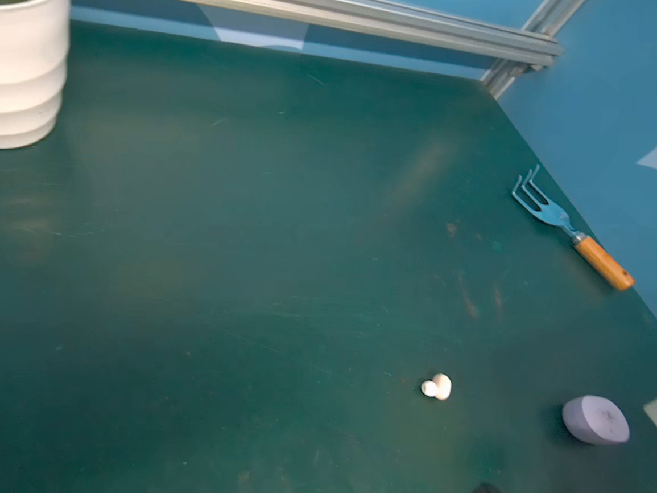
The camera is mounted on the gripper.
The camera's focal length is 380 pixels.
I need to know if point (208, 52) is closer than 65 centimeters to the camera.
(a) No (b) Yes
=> (b)
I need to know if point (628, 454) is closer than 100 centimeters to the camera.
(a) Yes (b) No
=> (a)
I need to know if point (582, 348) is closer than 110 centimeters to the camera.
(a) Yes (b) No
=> (a)
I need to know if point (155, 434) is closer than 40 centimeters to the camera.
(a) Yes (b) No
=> (a)
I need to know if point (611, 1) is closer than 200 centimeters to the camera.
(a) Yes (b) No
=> (a)
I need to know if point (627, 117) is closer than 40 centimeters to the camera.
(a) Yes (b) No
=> (b)
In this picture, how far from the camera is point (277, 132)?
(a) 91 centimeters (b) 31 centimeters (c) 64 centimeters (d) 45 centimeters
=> (d)
